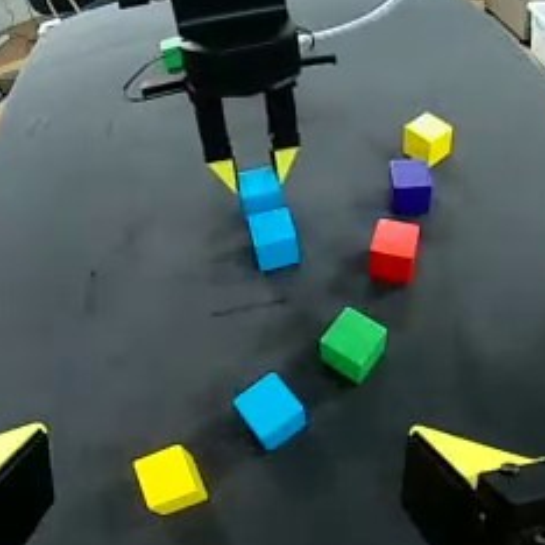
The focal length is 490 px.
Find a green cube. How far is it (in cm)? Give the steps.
Pixel: (355, 338)
Endpoints: (336, 368), (369, 320)
Size in the image = sqrt((369 - 336)^2 + (368 - 320)^2) = 58 px
Actual size ≈ 3.5 cm
Distance = focal length * actual size / size in the image = 490 * 3.5 / 58 = 29.6 cm
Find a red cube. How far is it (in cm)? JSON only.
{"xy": [397, 238], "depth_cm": 31.9}
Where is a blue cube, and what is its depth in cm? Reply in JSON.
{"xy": [266, 406], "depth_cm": 26.9}
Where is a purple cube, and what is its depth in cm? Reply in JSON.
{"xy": [413, 185], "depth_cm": 34.4}
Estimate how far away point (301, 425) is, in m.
0.28
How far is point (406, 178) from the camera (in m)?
0.35
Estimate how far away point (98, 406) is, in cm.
32.1
